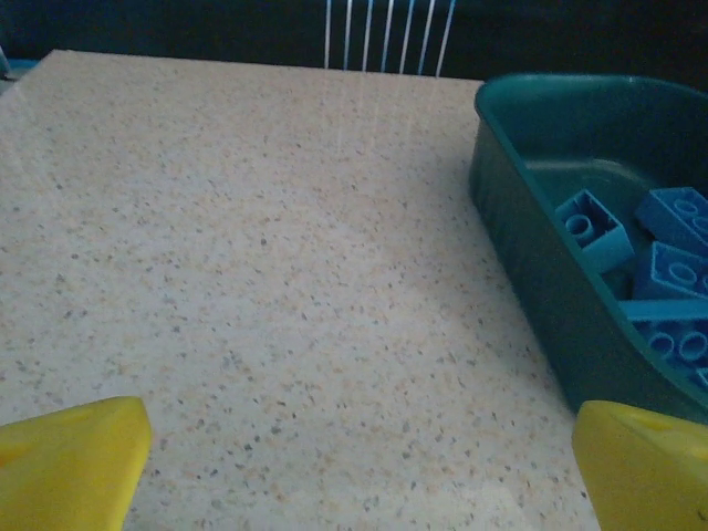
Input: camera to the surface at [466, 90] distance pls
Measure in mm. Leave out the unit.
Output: 409
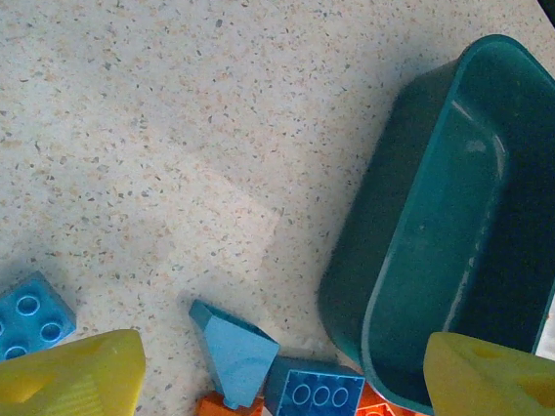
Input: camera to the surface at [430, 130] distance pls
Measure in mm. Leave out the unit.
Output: 223
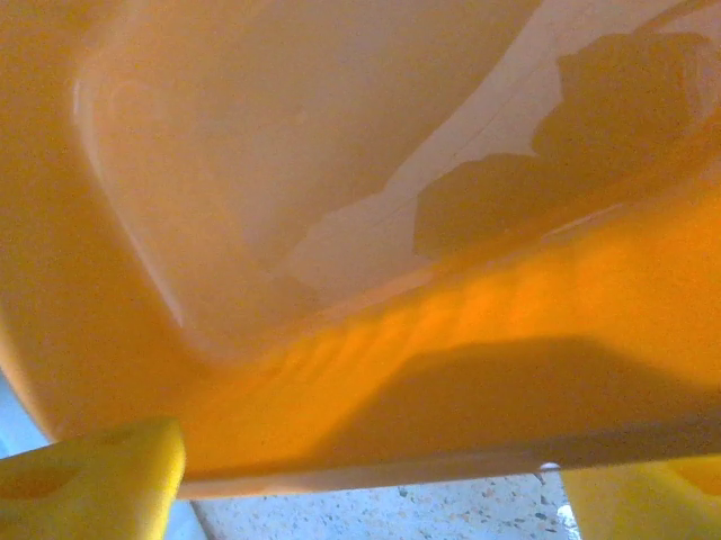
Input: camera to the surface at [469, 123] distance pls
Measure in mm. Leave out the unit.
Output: 113
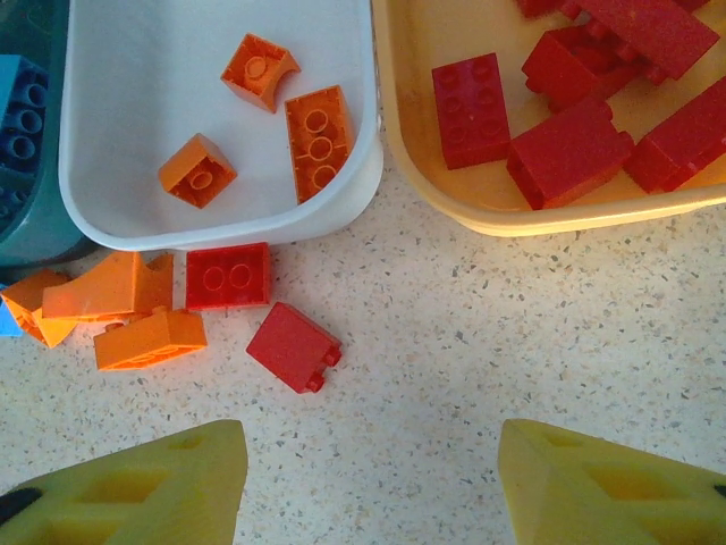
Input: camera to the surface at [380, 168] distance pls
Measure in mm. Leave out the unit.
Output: 225
